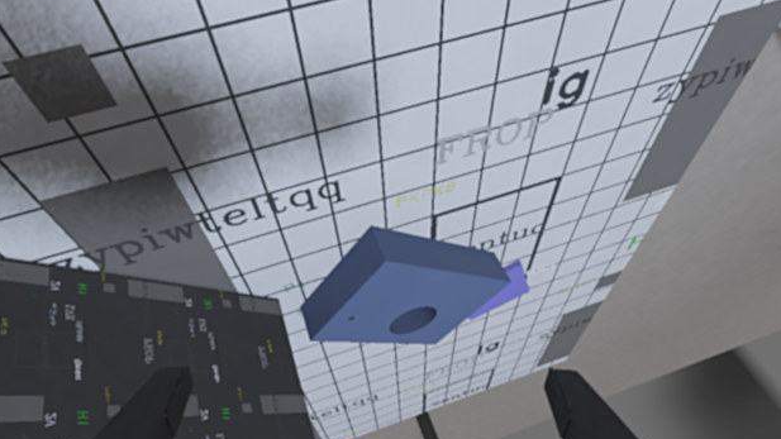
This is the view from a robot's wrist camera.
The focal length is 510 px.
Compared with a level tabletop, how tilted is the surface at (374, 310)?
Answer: 0 deg
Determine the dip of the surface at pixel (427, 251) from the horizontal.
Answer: 90 deg
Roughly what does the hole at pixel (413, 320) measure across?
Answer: 38 mm
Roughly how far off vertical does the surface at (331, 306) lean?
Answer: 1 deg
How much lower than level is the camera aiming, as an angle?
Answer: 36 deg
